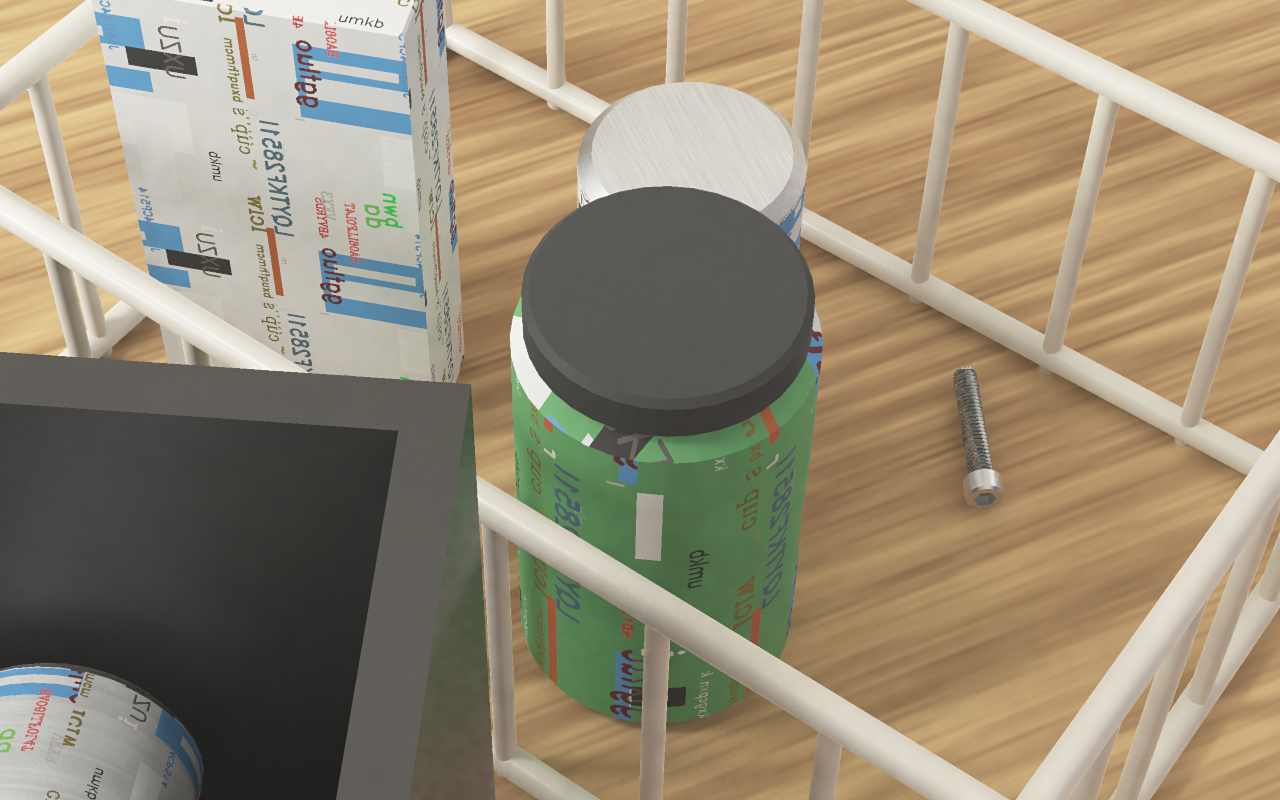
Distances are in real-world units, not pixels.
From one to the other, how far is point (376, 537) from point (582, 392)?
0.085m

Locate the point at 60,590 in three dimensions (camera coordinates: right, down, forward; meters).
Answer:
(-0.137, 0.045, 0.586)

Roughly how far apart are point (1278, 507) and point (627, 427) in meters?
0.175

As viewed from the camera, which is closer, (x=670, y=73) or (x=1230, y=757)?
(x=1230, y=757)

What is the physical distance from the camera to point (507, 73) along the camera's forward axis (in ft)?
2.934

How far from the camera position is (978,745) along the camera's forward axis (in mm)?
735

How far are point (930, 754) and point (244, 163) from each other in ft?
0.889

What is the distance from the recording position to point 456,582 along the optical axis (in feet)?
1.749

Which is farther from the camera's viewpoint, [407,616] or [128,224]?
[128,224]

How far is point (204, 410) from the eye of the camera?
1.737 feet

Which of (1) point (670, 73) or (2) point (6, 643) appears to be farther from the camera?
(1) point (670, 73)

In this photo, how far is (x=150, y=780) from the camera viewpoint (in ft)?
1.922

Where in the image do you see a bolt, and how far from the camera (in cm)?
(976,443), 79.2 cm

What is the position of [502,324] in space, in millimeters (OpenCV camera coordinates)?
(-46, -25, 832)

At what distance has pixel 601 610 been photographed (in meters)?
0.690

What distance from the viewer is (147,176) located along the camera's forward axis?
2.382ft

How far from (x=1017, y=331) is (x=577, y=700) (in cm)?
20.0

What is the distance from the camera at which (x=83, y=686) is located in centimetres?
59.1
